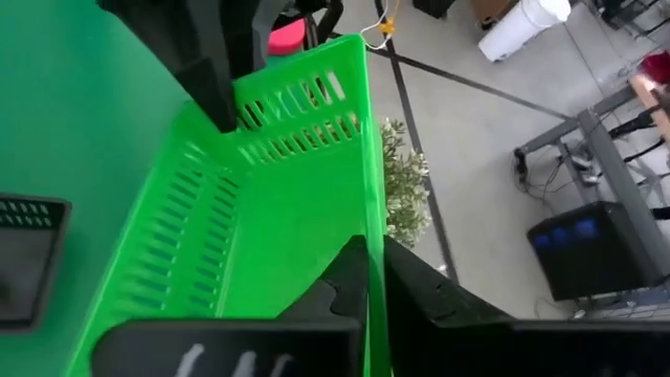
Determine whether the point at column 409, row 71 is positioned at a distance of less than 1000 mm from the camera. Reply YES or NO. NO
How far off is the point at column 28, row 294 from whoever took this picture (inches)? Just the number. 12.0
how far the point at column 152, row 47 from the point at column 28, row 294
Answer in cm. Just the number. 28.6
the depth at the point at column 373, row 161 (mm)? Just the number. 113
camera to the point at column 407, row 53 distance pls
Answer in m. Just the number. 2.395
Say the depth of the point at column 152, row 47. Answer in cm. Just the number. 16.2
